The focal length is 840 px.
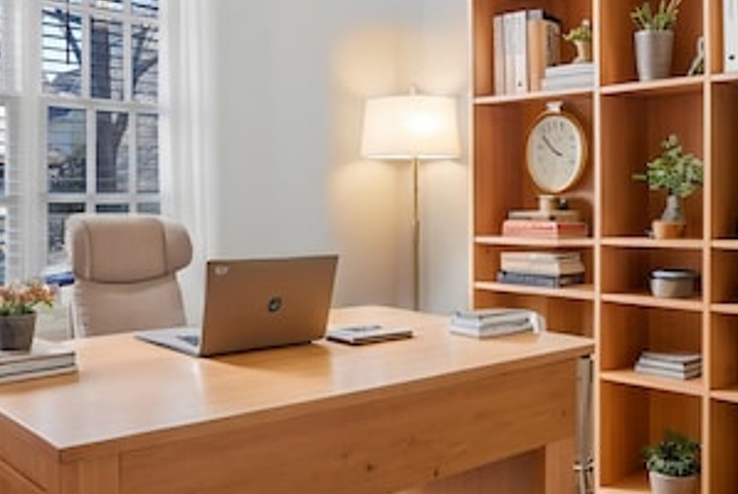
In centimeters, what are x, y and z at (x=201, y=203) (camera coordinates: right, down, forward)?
(-74, -19, 362)

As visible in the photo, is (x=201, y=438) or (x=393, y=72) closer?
(x=201, y=438)

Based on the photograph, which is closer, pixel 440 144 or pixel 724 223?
pixel 724 223

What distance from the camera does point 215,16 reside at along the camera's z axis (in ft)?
12.0

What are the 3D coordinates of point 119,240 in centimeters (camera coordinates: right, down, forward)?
(-80, -2, 261)

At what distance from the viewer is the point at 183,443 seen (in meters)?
1.45

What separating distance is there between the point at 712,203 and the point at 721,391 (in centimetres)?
57

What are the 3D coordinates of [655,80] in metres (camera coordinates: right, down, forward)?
(0.91, -0.55, 2.88)

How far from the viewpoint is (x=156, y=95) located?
11.9 ft

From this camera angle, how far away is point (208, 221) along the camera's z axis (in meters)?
3.64

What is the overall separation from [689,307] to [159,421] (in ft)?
6.40

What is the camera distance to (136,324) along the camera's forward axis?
2.63 meters

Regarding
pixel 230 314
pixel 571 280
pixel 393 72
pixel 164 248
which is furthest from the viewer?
pixel 393 72

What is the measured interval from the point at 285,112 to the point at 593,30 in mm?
1471

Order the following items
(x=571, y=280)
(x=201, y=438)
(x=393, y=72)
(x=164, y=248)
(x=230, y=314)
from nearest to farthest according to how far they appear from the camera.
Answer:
(x=201, y=438), (x=230, y=314), (x=164, y=248), (x=571, y=280), (x=393, y=72)

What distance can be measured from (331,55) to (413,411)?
2.47 metres

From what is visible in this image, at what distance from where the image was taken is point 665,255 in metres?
3.23

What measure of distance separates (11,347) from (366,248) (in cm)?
255

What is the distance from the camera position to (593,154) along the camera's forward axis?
3.26m

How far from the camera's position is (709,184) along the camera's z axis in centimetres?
276

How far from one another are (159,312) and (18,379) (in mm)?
1096

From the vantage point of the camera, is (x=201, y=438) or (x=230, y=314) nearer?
(x=201, y=438)

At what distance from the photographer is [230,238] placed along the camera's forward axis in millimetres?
3823
